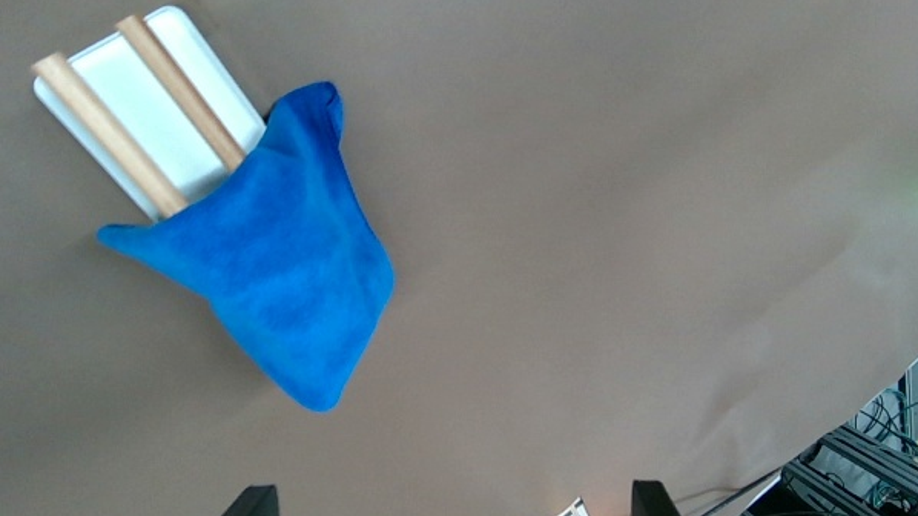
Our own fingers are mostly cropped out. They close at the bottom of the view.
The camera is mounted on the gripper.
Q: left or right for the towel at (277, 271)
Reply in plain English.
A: In the photo, the towel at (277, 271) is found to the left of the gripper.
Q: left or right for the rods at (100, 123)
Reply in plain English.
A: In the photo, the rods at (100, 123) is found to the left of the gripper.
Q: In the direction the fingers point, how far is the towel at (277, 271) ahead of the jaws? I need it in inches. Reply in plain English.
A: Depth-wise, along the approach, the towel at (277, 271) lies in front of the fingers by 7.8 in.
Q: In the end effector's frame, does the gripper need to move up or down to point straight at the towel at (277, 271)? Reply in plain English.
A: In the tool frame, pointing straight at the towel at (277, 271) requires the gripper to move up.
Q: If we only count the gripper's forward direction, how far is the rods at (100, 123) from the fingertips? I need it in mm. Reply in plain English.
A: Projected onto the approach axis, the distance from the fingertips to the rods at (100, 123) comes to 140 mm.
